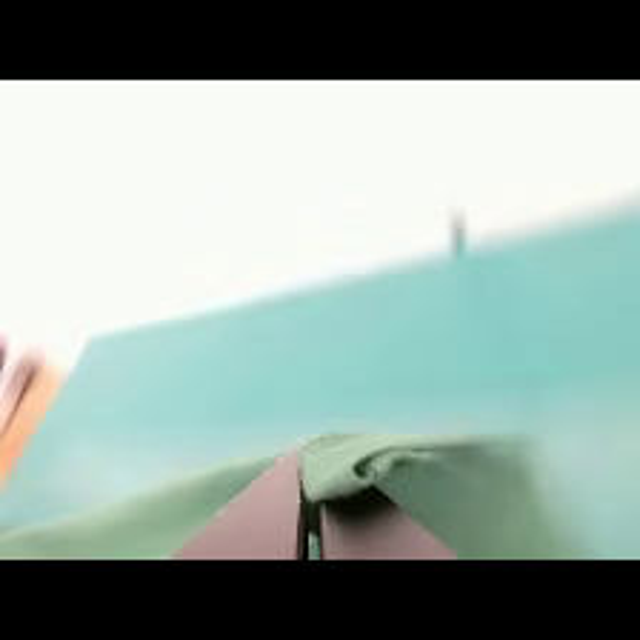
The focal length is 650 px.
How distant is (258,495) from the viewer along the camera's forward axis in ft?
0.51

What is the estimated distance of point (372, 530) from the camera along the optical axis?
0.454 feet
